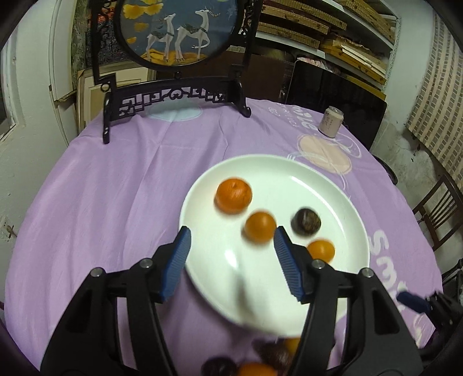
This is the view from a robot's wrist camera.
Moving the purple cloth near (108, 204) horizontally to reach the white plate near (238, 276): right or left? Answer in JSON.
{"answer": "right"}

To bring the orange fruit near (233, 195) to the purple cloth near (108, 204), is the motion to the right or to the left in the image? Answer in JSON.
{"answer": "left"}

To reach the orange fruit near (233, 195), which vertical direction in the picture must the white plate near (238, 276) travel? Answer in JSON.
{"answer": "up"}

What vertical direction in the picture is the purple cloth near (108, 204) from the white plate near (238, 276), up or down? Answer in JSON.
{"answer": "up"}

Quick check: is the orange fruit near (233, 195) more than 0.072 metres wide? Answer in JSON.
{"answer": false}

